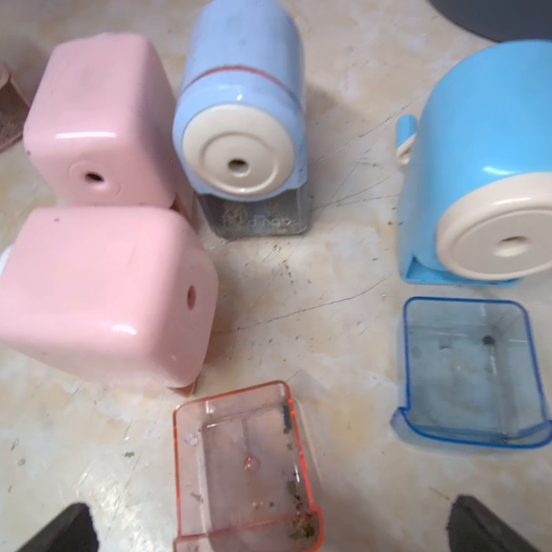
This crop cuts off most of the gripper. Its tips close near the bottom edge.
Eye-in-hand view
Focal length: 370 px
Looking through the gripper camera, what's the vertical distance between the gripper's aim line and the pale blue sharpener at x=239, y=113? Approximately 0.092 m up.
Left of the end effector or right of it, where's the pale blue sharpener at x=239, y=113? Left, as far as I can tell.
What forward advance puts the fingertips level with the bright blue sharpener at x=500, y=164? Still 0.069 m.
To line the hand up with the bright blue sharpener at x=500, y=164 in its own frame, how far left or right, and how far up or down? Shift 0.076 m right and 0.077 m up.
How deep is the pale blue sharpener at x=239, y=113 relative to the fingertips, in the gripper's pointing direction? That'd be 0.094 m.
